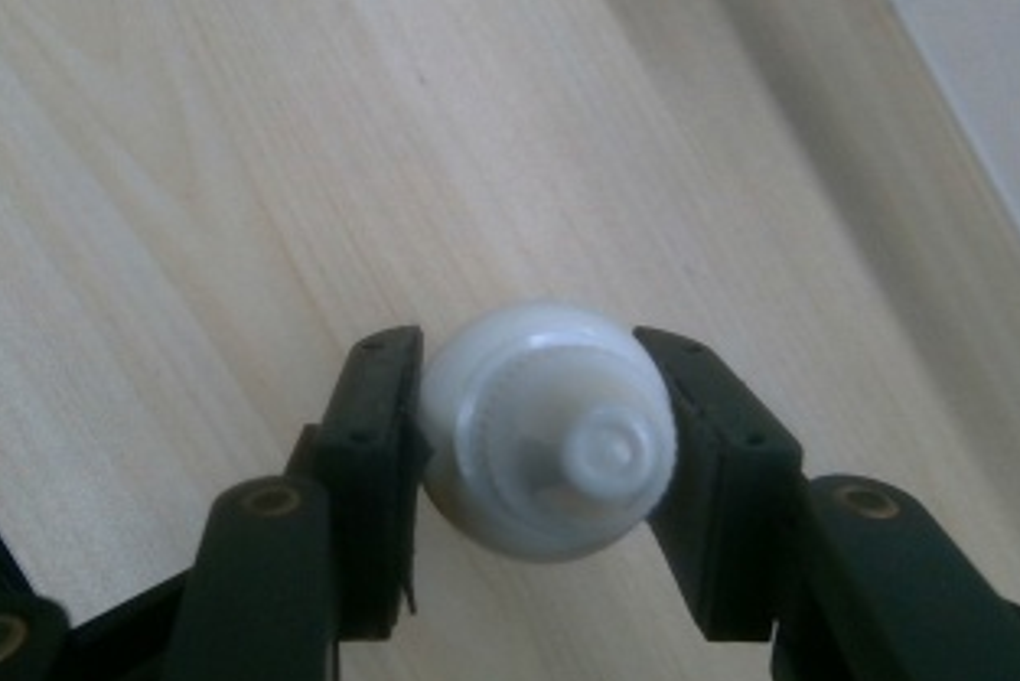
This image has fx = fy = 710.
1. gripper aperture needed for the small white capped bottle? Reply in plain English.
About 0.028 metres.
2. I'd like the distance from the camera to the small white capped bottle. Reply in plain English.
0.073 metres from the camera.
